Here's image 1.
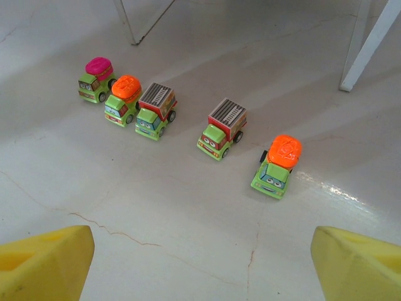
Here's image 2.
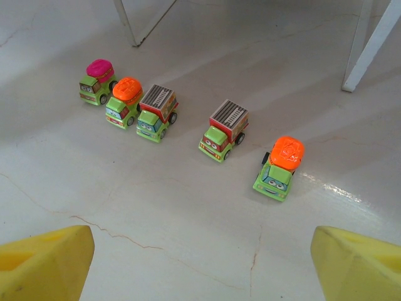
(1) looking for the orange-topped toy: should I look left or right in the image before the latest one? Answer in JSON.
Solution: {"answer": "right"}
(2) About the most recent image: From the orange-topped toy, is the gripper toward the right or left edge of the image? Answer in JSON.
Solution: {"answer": "left"}
